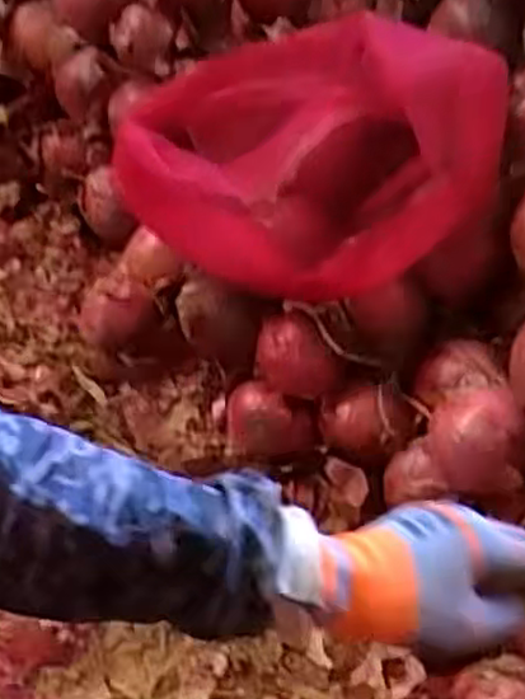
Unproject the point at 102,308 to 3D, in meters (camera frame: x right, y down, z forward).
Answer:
(-0.142, -0.036, 0.773)

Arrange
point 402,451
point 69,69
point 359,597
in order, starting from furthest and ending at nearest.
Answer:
point 69,69 → point 402,451 → point 359,597

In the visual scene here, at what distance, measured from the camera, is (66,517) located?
1.193 feet

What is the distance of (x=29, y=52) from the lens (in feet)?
2.884

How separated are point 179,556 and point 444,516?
14.7 cm

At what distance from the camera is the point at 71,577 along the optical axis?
388 millimetres

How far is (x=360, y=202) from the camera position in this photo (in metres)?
0.682

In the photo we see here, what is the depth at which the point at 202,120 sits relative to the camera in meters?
0.762

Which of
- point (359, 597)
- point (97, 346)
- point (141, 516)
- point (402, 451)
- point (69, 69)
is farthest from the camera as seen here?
point (69, 69)

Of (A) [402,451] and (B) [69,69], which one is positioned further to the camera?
(B) [69,69]

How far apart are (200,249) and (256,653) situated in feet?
1.045

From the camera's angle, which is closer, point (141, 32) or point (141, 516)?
point (141, 516)

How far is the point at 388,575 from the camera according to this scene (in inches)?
16.96

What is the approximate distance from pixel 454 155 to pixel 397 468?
239mm

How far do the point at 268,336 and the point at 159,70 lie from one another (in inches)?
10.95

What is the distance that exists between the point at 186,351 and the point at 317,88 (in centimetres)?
24.6

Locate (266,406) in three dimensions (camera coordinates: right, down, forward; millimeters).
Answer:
(3, 46, 718)

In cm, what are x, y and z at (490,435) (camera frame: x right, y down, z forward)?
(15.2, 5.8, 59.8)

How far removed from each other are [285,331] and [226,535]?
31.2 centimetres

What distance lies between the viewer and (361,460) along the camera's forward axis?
0.702 meters

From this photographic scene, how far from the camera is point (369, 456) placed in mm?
700

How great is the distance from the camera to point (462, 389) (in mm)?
644

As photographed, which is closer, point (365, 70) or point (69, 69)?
point (365, 70)
